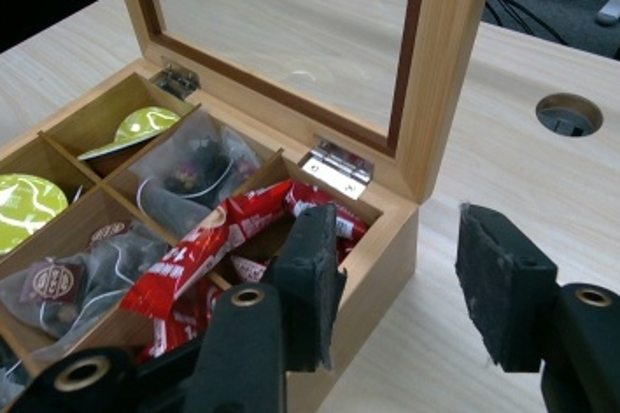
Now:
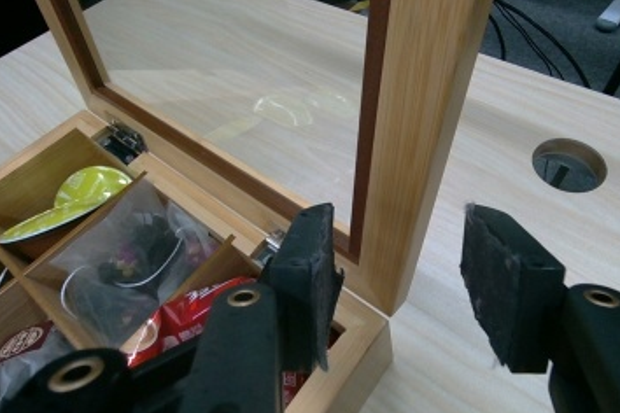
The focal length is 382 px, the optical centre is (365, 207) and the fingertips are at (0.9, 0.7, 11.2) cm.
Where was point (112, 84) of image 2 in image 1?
[169, 32]
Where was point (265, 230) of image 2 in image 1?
[309, 145]
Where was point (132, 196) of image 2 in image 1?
[189, 124]
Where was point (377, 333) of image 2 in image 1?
[409, 216]
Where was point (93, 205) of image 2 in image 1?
[155, 132]
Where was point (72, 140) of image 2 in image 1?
[132, 83]
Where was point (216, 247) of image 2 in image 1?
[264, 164]
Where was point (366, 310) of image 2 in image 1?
[400, 200]
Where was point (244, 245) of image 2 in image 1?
[292, 155]
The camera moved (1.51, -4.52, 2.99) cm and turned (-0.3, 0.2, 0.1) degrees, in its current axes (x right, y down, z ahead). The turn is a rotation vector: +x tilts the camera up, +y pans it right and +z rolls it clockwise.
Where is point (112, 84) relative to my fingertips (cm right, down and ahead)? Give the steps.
Match in image 1: (169, 32)
Lens distortion: small
With the camera's turn undone = (169, 32) rotated by (0.3, -0.2, -0.1) degrees = (167, 30)
Shift in x = 167 − 112 = 55 px
Pixels from centre = 167 − 365 = -198 px
Depth = (focal length × move right − pixels from centre × move ahead) / shift = (382 × 1.51 − (-198) × 2.99) / 55 = (576.82 − (-592.02)) / 55 = 1168.84 / 55 = 21.3 cm
Right of the camera ≈ -14.2 cm
Down from the camera ≈ -7.0 cm
Offset = (right, down, depth) − fingertips = (-14.2, -7.0, 21.3) − (0.9, 0.7, 11.2) = (-15.1, -7.7, 10.1) cm
Between the fingers? no
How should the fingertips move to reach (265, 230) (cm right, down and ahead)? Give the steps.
Match in image 1: (309, 145)
Lens distortion: small
With the camera's turn undone = (309, 145) rotated by (0.3, -0.2, -0.1) degrees = (307, 143)
Shift in y = 143 − 230 = -87 px
Pixels from centre = 143 − 207 = -64 px
Depth = (focal length × move down − pixels from centre × move ahead) / shift = (382 × (-4.52) − (-64) × 2.99) / (-87) = (-1726.64 − (-191.36)) / (-87) = -1535.28 / (-87) = 17.6 cm
Right of the camera = (x − centre x) × depth / focal length = (265 − 365) × 17.6 / 382 = -4.6 cm
Down from the camera = (y − centre y) × depth / focal length = (230 − 207) × 17.6 / 382 = 1.1 cm
Offset = (right, down, depth) − fingertips = (-4.6, 1.1, 17.6) − (0.9, 0.7, 11.2) = (-5.5, 0.4, 6.4) cm
Between the fingers? no
